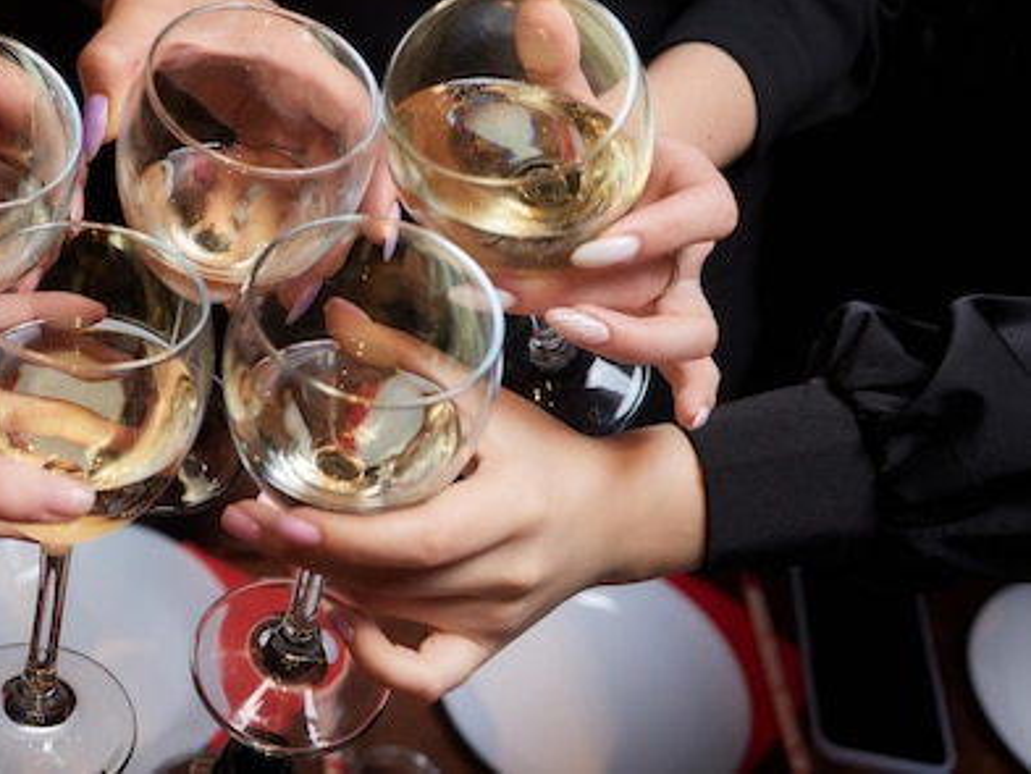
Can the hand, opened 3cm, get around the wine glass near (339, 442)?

No

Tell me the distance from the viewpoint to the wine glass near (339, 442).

76.7cm

